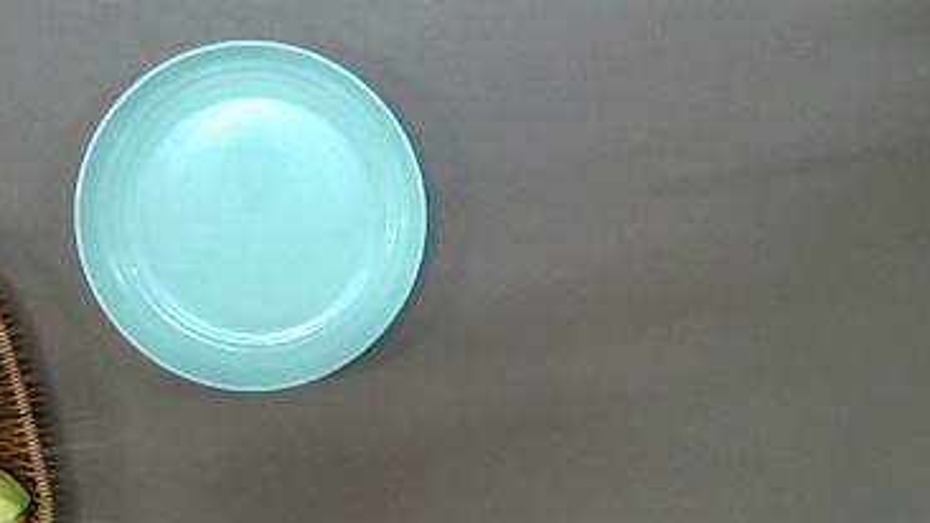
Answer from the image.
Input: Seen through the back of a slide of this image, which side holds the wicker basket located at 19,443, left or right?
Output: right
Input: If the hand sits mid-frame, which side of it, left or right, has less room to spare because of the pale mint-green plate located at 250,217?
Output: left
